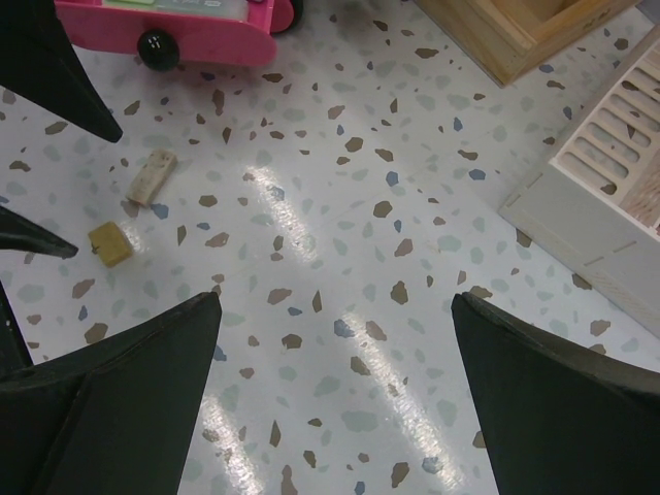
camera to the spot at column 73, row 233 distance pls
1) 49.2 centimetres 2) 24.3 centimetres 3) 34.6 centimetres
3
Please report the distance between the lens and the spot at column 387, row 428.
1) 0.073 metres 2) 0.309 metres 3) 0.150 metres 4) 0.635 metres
2
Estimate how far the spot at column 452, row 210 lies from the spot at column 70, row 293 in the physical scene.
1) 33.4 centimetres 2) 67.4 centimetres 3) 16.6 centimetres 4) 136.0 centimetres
1
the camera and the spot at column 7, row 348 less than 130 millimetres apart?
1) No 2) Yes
1
